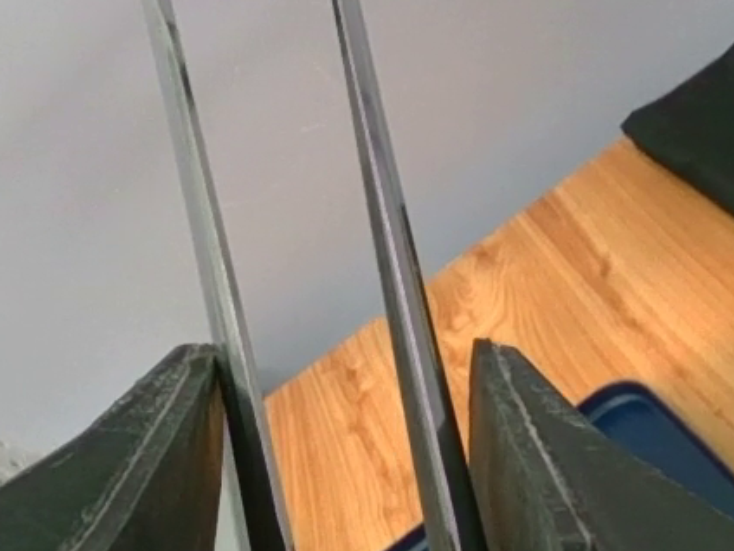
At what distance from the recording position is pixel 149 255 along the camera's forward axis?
31.11 inches

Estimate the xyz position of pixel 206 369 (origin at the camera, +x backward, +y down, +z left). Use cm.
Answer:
(-14.0, 1.2, 2.0)

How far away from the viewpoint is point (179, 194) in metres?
0.774

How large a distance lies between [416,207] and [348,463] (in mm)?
211

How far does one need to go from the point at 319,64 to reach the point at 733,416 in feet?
1.196

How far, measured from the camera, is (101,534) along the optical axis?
86 mm

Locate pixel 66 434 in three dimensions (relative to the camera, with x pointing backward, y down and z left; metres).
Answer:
(-0.842, 0.119, 0.227)

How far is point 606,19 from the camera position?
78.0cm

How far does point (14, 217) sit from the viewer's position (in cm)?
75.7

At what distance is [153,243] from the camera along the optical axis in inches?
30.97

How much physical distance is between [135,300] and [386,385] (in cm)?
20.6

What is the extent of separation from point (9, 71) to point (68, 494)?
2.200 feet

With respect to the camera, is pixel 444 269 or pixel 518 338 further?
pixel 444 269

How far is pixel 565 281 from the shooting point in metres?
0.683

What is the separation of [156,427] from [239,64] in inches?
25.62

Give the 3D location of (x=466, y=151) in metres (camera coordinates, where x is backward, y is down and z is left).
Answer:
(-0.798, -0.089, -0.070)

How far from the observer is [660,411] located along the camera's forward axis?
22.00 inches

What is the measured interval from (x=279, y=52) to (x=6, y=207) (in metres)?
0.213

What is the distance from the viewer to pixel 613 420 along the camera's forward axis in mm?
575
